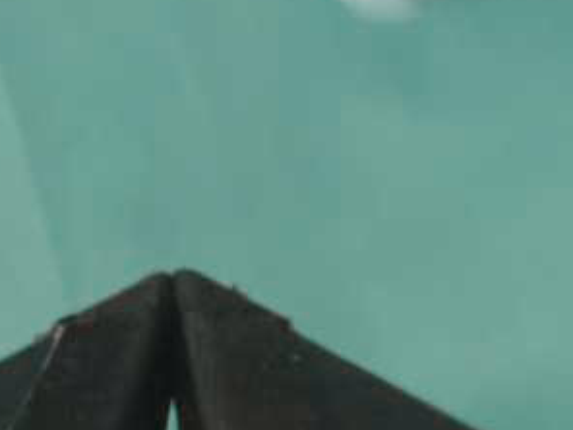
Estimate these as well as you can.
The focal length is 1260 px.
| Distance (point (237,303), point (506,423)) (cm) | 32 |
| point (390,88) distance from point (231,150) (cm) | 6 |
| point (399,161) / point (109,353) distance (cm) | 33 |
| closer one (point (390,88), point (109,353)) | point (109,353) |
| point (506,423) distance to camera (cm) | 44 |
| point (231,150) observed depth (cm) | 45 |
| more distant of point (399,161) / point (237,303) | point (399,161) |
